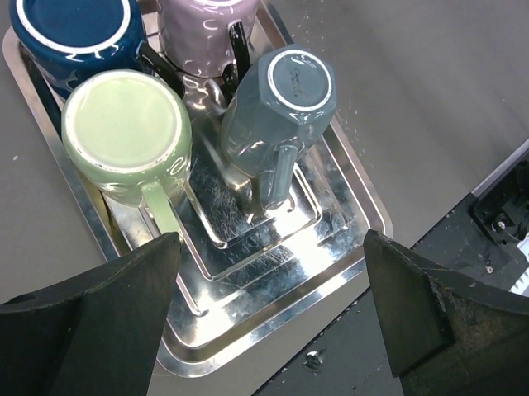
From the camera, which is not to the left of the other, the dark blue mug at pixel (76, 40) or the lilac mug at pixel (204, 33)? -> the lilac mug
Is a rightward move in the image the correct choice for getting from the dark blue mug at pixel (76, 40) to the lilac mug at pixel (204, 33)? -> yes
